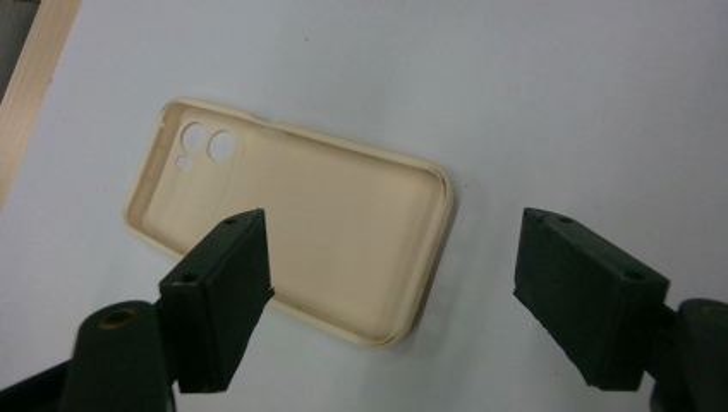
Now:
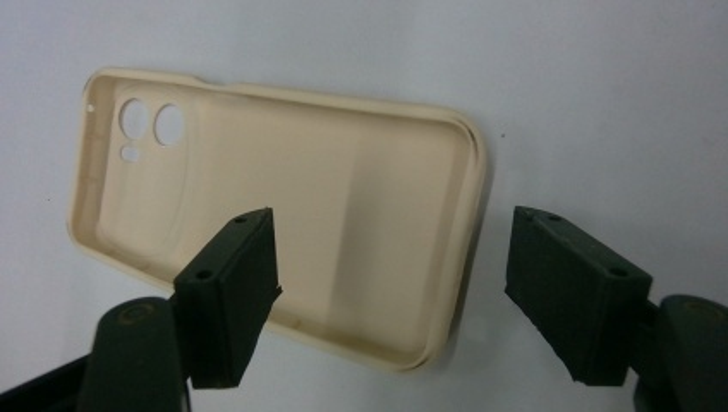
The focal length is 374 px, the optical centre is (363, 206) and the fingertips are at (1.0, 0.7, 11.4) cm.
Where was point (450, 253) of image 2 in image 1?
[419, 263]
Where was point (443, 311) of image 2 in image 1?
[409, 306]
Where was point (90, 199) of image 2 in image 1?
[144, 194]
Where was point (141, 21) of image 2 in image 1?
[215, 67]
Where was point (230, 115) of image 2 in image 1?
[271, 146]
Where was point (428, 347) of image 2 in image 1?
[394, 331]
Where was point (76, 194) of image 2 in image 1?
[135, 188]
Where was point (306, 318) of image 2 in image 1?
[304, 303]
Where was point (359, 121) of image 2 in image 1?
[365, 162]
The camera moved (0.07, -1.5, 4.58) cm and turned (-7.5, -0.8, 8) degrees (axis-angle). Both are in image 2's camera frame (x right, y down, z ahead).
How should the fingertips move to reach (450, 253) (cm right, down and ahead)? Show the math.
Same point in image 1: (419, 263)
Lens distortion: small
Corrected for the turn = (419, 263) rotated by (7.5, 0.8, -8) degrees = (428, 205)
Parallax in y = 205 − 253 = -48 px
Pixels from centre = 205 − 206 = -1 px
Depth = (focal length × move down − pixels from centre × move ahead) ÷ parallax = (374 × (-1.5) − (-1) × 4.58) ÷ (-48) = (-561 − (-4.58)) ÷ (-48) = -556.42 ÷ (-48) = 11.6 cm
Right of the camera = (x − centre x) × depth ÷ focal length = (450 − 363) × 11.6 ÷ 374 = 2.7 cm
Down from the camera = (y − centre y) × depth ÷ focal length = (253 − 206) × 11.6 ÷ 374 = 1.5 cm
From the fingertips = (right, down, depth) − fingertips = (2.7, 1.5, 11.6) − (1.0, 0.7, 11.4) = (1.7, 0.8, 0.2) cm
Would the fingertips close on that exact spot? yes
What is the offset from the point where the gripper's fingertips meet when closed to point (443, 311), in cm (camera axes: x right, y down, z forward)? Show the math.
Same point in image 1: (409, 306)
Lens distortion: small
Corrected for the turn = (409, 306) rotated by (7.5, 0.8, -8) degrees = (423, 248)
Parallax in y = 248 − 311 = -63 px
Pixels from centre = 248 − 206 = 42 px
Depth = (focal length × move down − pixels from centre × move ahead) ÷ parallax = (374 × (-1.5) − 42 × 4.58) ÷ (-63) = (-561 − 192.36) ÷ (-63) = -753.36 ÷ (-63) = 12.0 cm
Right of the camera = (x − centre x) × depth ÷ focal length = (443 − 363) × 12.0 ÷ 374 = 2.6 cm
Down from the camera = (y − centre y) × depth ÷ focal length = (311 − 206) × 12.0 ÷ 374 = 3.4 cm
From the fingertips = (right, down, depth) − fingertips = (2.6, 3.4, 12.0) − (1.0, 0.7, 11.4) = (1.6, 2.7, 0.6) cm
Would the fingertips close on that exact spot? no
